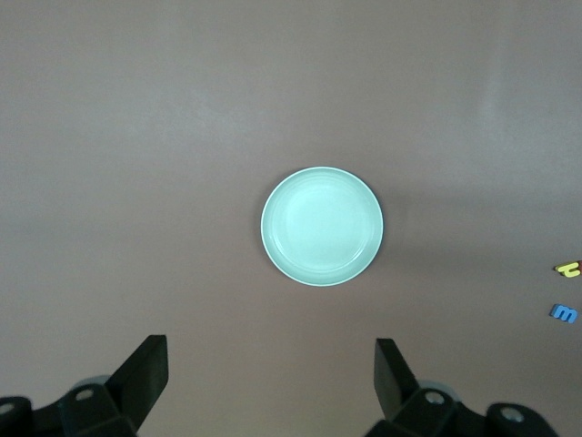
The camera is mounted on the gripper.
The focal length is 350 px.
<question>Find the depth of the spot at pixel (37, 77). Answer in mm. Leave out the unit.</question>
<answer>575</answer>
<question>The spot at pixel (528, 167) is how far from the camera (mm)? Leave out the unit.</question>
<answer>575</answer>
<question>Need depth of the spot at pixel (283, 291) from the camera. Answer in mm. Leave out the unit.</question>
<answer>626</answer>
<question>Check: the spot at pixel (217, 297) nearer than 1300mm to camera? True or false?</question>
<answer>True</answer>
